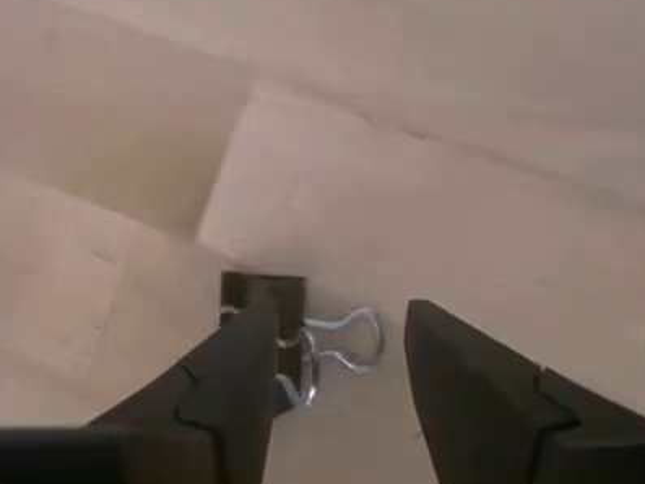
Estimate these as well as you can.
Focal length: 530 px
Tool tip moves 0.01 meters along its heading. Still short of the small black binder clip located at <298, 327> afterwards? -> yes
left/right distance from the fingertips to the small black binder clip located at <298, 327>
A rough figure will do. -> 1 centimeter left
